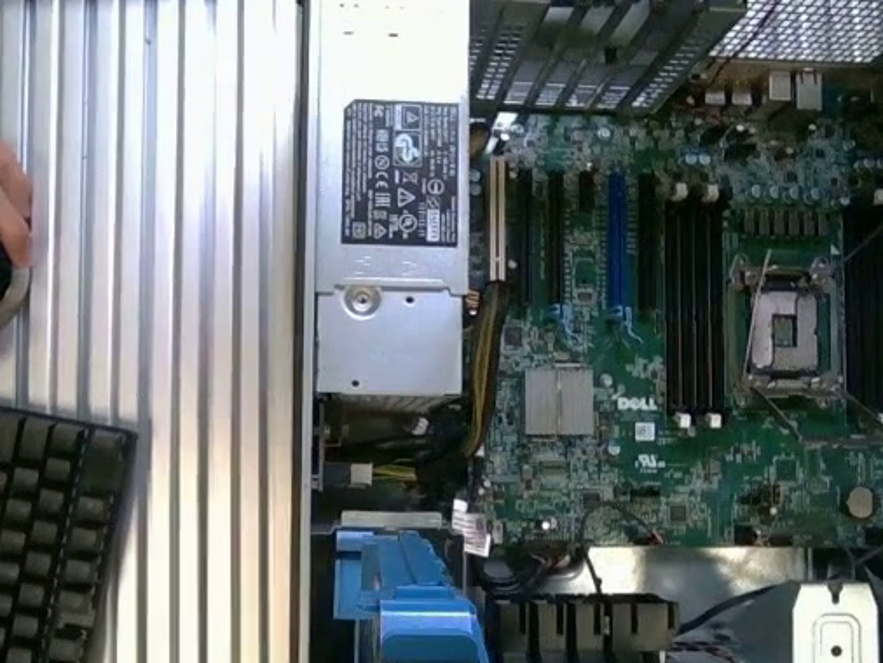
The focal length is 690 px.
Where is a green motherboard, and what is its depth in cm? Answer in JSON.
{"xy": [709, 374], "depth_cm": 44.5}
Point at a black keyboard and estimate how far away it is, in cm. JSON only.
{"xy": [11, 531], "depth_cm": 41.1}
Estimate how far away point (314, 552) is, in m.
0.299
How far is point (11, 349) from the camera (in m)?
0.450
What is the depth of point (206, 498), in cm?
45.5
